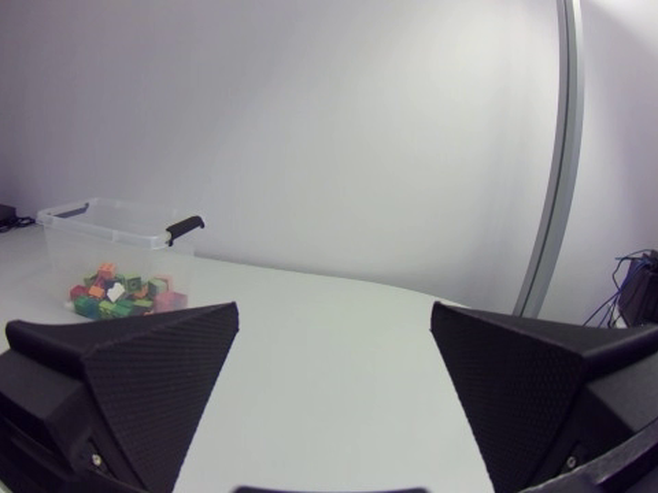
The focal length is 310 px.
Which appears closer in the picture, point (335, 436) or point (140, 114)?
point (335, 436)

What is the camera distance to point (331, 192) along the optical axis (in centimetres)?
78.2

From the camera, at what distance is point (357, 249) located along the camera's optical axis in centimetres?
82.9

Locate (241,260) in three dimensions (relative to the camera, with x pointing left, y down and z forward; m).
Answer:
(0.237, 0.040, 0.827)

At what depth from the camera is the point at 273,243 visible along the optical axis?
815mm

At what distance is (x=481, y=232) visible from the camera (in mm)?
828

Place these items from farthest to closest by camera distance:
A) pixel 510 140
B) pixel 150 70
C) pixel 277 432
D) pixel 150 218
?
pixel 510 140, pixel 150 70, pixel 150 218, pixel 277 432

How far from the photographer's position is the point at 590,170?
30.02 inches

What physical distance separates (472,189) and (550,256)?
29.7 cm

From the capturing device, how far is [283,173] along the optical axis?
763 mm

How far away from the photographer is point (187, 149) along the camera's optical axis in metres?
0.734

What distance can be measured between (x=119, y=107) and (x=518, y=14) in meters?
1.238

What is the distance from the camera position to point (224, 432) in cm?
29.6

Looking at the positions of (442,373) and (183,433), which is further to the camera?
(442,373)

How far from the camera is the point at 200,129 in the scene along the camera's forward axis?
2.364 ft

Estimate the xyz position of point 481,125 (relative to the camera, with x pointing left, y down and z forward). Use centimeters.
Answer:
(-42.1, -33.1, 73.9)

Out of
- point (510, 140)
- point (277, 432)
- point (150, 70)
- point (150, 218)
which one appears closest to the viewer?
point (277, 432)

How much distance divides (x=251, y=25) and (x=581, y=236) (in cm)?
123.2

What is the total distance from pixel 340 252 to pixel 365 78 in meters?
0.460

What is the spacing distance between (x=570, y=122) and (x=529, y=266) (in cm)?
36.0

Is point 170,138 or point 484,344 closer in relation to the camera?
point 484,344

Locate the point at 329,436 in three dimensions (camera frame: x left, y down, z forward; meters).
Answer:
(0.001, 0.224, 0.319)

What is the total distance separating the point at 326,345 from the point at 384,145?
0.507 m
